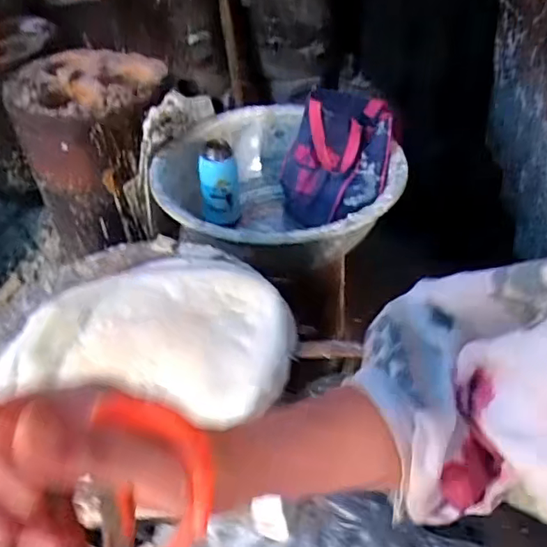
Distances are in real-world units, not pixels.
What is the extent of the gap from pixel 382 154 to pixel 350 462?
922 mm

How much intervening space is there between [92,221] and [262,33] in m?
1.143

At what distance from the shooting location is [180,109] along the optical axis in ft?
3.808

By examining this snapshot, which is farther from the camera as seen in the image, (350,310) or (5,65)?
(350,310)

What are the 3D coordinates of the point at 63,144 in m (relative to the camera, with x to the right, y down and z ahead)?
(-0.433, -0.266, 1.149)

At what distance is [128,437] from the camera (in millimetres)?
203

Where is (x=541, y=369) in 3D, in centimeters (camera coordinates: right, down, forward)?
(12.6, 4.5, 25.7)

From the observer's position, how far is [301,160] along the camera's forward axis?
1144mm

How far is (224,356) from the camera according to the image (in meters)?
0.668

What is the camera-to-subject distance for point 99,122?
1.143 meters

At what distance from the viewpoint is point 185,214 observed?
982 mm

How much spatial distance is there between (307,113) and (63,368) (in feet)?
2.229

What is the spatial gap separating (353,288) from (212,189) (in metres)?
1.142

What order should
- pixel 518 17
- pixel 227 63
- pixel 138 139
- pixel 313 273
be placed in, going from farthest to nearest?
pixel 227 63
pixel 518 17
pixel 138 139
pixel 313 273

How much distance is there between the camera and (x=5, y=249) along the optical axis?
1.554 meters

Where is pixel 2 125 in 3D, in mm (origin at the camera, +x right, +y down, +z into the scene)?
(-671, -367, 1379)

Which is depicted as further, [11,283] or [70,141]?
[11,283]

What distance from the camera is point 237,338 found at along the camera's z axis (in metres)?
0.681

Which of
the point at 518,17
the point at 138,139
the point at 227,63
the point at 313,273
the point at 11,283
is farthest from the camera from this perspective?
the point at 227,63

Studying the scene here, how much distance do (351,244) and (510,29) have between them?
48.08 inches

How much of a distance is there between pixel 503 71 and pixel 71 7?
4.447ft

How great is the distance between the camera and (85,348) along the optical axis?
2.337 ft

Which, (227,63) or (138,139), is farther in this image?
(227,63)
